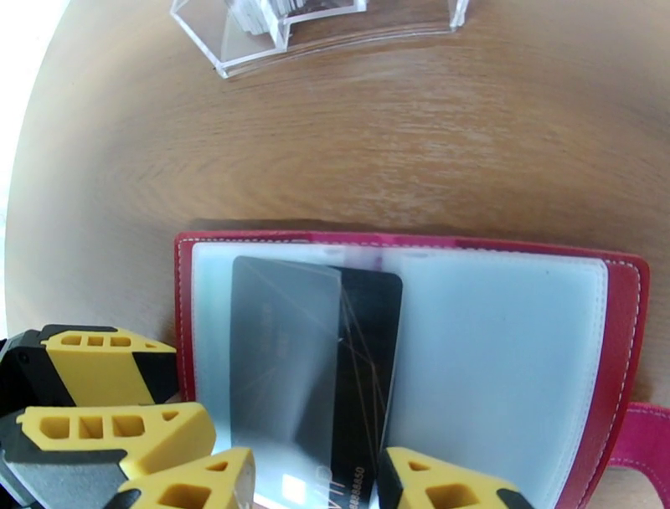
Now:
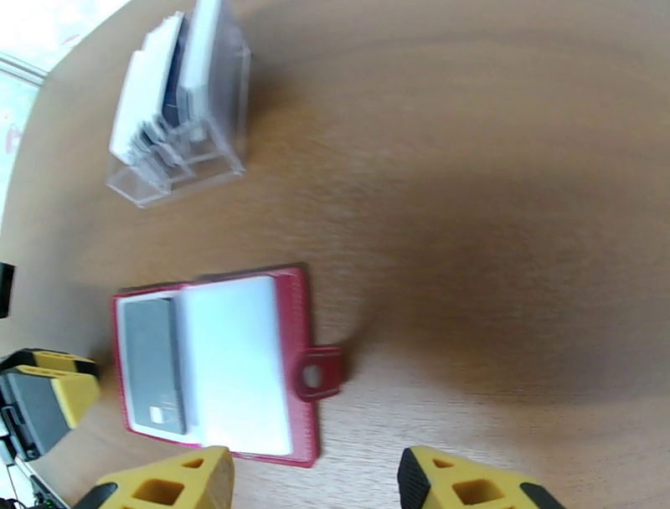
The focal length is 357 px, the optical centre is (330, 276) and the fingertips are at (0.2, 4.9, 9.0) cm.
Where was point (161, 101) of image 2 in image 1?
out of view
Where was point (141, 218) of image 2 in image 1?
[224, 94]
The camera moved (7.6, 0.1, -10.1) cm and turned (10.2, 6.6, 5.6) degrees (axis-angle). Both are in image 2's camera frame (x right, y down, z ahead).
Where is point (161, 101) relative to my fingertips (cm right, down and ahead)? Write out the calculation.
In image 1: out of view, so can't triangulate
Depth by eye ~ 14.3 cm
Right of the camera ~ -8.4 cm
Down from the camera ~ -8.6 cm
Offset = (right, down, depth) - fingertips = (-8.4, -8.6, 14.3) - (0.2, 4.9, 9.0) = (-8.6, -13.5, 5.3) cm
Between the fingers? no
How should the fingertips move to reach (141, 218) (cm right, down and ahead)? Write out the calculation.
In image 1: (224, 94)
Lens distortion: too large to triangulate
Depth by eye ~ 23.0 cm
Right of the camera ~ -13.9 cm
Down from the camera ~ -4.2 cm
Offset = (right, down, depth) - fingertips = (-13.9, -4.2, 23.0) - (0.2, 4.9, 9.0) = (-14.1, -9.1, 14.0) cm
Between the fingers? no
